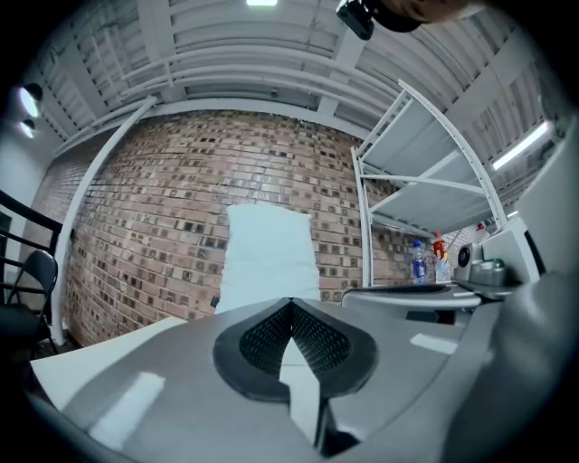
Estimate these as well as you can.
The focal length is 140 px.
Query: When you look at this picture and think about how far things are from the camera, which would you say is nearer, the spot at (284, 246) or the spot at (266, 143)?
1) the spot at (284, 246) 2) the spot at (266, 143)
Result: 1
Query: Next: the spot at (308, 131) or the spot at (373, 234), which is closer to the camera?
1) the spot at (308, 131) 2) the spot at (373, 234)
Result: 2
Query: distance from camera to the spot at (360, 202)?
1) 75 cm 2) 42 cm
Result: 1
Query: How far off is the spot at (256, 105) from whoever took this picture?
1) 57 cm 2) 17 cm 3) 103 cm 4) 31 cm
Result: 3
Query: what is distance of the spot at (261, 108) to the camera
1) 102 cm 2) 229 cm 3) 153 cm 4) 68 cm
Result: 1
